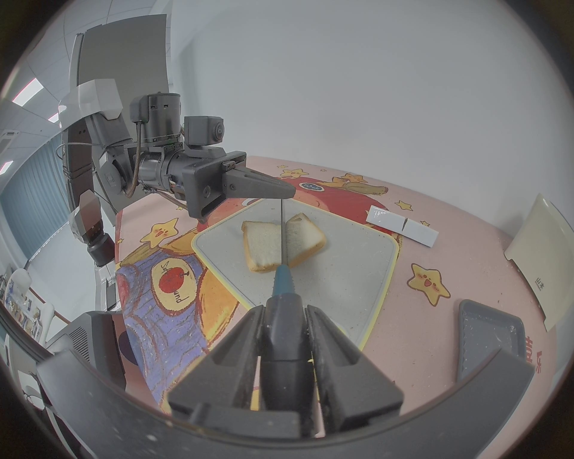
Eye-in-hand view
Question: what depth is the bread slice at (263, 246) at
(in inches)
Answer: The camera is 6.9 inches from the bread slice at (263, 246).

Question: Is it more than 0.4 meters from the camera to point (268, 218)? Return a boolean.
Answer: False

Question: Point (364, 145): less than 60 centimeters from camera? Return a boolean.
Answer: True

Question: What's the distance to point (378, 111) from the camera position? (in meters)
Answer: Around 0.306 meters.

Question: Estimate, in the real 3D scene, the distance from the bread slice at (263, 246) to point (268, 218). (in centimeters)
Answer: Around 9.2 centimeters, point to point.

